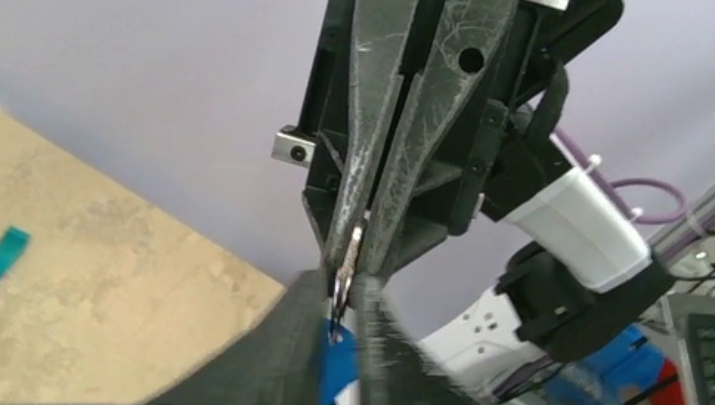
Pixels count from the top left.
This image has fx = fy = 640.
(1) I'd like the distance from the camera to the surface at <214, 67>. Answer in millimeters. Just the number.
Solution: 798
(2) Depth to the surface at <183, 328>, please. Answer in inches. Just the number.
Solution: 30.5
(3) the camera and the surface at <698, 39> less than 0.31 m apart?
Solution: no
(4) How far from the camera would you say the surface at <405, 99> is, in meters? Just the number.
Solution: 0.189
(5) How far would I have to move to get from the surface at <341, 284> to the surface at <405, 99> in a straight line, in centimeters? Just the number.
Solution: 7.1
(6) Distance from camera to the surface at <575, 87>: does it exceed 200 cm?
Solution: no
